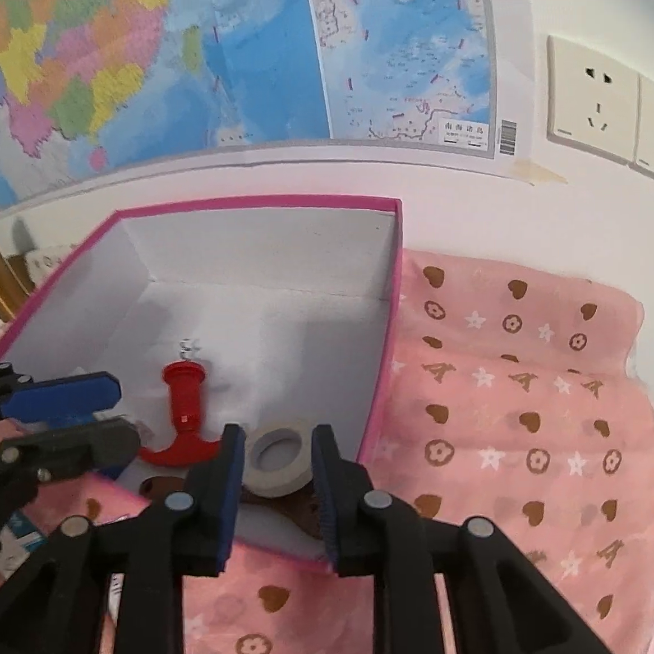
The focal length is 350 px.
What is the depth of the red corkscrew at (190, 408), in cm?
27.0
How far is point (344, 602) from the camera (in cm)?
16.1
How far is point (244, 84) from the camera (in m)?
0.223
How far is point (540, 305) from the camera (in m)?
0.238
